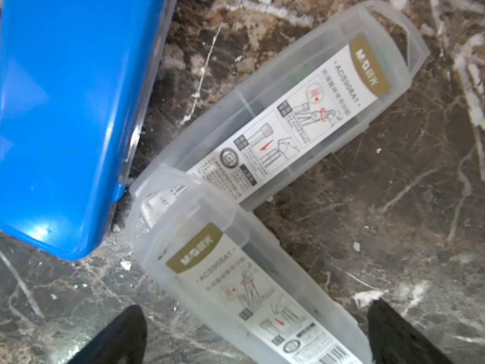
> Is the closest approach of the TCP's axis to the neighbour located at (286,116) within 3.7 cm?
no
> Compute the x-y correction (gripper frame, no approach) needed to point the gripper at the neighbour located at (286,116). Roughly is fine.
You'd move 1 cm to the right and 6 cm up.
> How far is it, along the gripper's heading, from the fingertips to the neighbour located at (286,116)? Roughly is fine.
Estimated 4 cm.
